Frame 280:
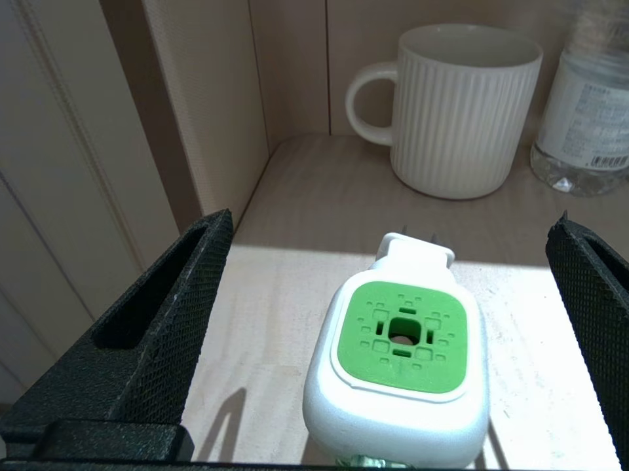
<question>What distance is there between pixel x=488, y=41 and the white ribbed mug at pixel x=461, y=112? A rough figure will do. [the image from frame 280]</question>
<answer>About 8 cm.</answer>
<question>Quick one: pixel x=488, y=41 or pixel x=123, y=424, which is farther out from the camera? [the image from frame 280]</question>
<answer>Pixel x=488, y=41.</answer>
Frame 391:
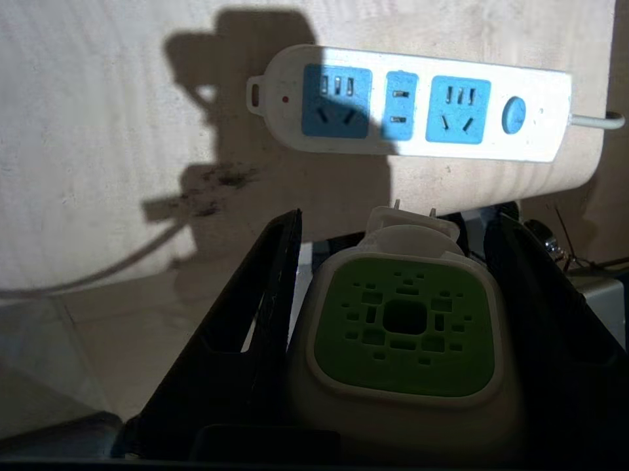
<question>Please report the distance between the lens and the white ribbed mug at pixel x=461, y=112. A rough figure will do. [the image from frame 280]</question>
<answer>About 26 cm.</answer>
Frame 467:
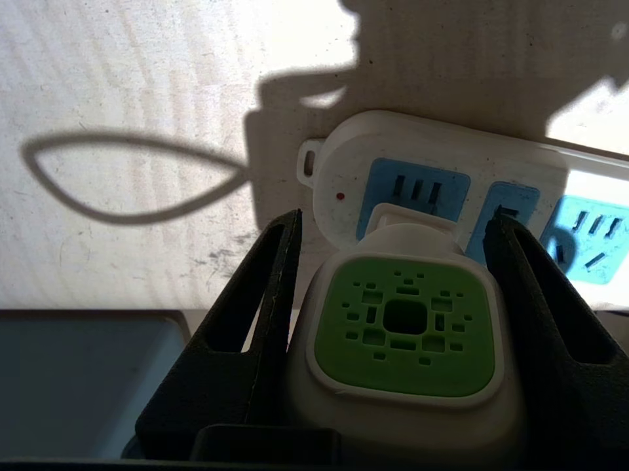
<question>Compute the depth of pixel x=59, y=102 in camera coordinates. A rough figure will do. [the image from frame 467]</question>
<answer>About 18 cm.</answer>
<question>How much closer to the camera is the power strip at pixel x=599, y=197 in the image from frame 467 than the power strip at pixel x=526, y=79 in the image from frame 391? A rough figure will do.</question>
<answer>9 cm.</answer>
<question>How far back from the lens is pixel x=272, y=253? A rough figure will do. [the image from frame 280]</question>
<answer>About 27 cm.</answer>
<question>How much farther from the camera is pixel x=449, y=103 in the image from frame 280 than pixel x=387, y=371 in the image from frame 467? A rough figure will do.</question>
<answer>19 cm.</answer>
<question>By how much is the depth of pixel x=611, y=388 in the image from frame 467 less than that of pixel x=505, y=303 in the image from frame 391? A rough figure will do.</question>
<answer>3 cm.</answer>
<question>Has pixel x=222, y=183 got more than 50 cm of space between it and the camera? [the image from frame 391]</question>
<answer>No.</answer>
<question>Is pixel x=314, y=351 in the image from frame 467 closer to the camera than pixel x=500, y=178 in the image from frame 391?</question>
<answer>Yes.</answer>
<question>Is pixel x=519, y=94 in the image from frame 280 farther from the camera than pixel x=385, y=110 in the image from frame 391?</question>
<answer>Yes.</answer>
